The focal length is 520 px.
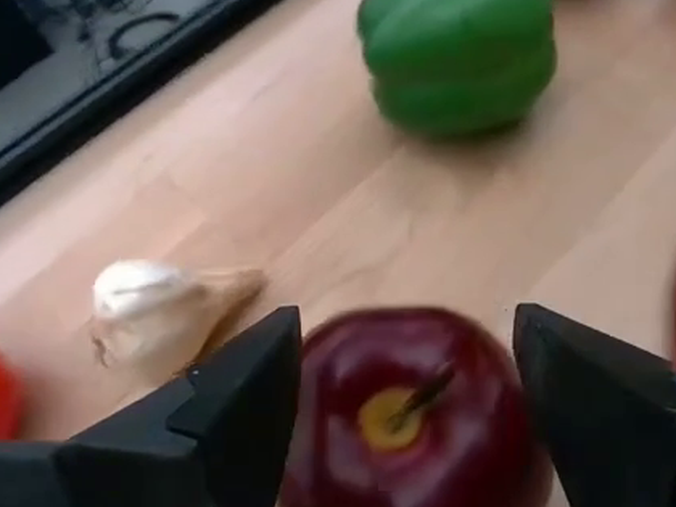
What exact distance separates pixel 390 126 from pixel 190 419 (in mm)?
225

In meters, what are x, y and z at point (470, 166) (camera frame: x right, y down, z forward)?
(0.062, -0.041, 0.241)

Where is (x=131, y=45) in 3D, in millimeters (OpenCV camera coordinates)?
(-785, -790, 1989)

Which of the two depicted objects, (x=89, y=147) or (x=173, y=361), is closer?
(x=173, y=361)

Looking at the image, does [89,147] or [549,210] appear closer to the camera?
[549,210]

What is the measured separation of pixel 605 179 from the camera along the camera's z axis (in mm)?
220

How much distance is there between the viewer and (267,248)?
24.3cm

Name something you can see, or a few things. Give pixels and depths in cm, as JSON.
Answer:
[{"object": "dark red apple", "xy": [409, 433], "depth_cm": 10.9}]

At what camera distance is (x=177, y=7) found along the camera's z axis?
6.765 ft

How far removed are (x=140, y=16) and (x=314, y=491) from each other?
234.8cm

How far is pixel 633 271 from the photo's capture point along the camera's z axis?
7.71 inches

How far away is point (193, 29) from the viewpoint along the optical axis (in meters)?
0.327

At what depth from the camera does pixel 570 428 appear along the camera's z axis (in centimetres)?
8.2

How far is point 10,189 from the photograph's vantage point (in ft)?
1.001

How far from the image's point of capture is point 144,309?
190 mm

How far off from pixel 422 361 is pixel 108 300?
126 mm

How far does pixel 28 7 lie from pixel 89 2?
0.294 metres

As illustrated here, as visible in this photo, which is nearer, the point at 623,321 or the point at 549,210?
the point at 623,321
